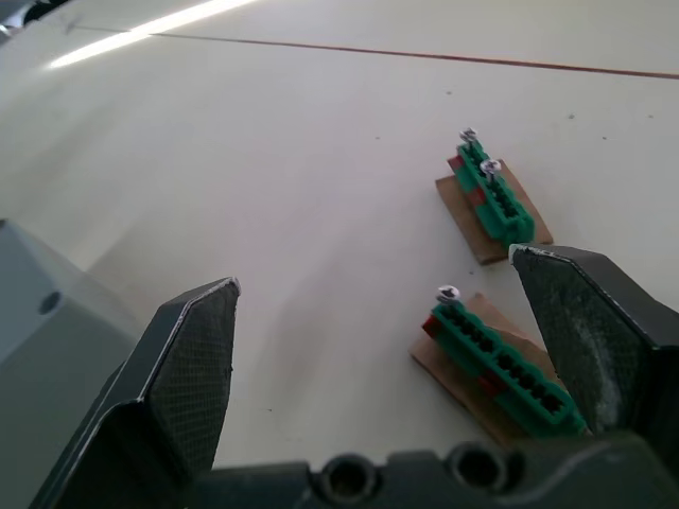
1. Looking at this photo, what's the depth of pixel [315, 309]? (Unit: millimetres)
147 millimetres
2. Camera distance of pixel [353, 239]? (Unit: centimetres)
16.2 centimetres
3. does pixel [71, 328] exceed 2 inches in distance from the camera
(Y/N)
Y
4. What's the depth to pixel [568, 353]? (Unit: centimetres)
7.9 centimetres
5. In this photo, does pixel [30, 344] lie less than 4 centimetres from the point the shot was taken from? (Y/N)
N
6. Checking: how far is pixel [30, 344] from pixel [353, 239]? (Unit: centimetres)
10.6 centimetres
